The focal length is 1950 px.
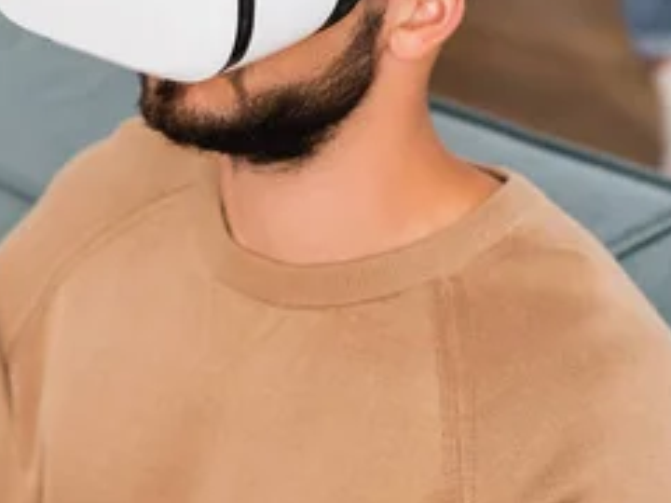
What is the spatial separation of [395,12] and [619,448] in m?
0.24

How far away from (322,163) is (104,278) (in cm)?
18

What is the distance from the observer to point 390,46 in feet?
3.12

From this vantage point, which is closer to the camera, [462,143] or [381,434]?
[381,434]

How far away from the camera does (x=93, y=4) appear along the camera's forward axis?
0.86 m

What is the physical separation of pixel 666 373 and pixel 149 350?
0.29 meters

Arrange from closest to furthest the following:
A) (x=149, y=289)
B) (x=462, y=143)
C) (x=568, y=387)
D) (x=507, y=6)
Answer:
(x=568, y=387), (x=149, y=289), (x=462, y=143), (x=507, y=6)

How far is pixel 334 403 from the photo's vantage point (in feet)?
3.18

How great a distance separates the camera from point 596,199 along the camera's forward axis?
4.07 ft

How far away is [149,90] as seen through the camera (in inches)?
37.7

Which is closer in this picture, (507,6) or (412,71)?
(412,71)

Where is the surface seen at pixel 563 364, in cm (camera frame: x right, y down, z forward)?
(11, 5, 91)

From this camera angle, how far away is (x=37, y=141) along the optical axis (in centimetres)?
145

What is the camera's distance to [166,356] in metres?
1.04

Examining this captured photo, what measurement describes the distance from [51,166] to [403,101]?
516 millimetres

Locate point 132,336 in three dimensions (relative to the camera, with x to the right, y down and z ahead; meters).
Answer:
(-0.11, 0.05, 1.06)

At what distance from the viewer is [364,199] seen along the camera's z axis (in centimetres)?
97

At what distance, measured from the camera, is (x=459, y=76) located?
10.5 ft

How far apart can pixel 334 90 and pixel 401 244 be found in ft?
0.30

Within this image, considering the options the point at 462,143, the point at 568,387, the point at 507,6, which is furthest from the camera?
the point at 507,6

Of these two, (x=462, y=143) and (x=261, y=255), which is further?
(x=462, y=143)

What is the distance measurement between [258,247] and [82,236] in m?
0.15

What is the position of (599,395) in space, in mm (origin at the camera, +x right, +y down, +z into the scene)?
(120, 65, 893)
